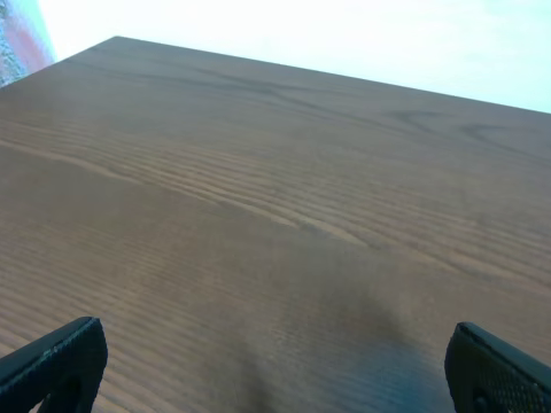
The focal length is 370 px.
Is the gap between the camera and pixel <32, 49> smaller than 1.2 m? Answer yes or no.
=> yes
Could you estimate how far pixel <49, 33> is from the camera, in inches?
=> around 29.5 in
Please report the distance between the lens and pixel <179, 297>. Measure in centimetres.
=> around 27.0 cm
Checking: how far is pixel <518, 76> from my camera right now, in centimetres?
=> around 51.9 cm
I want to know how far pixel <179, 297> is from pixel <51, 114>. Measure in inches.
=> around 13.4 in
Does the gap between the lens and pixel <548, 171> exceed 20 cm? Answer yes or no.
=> yes
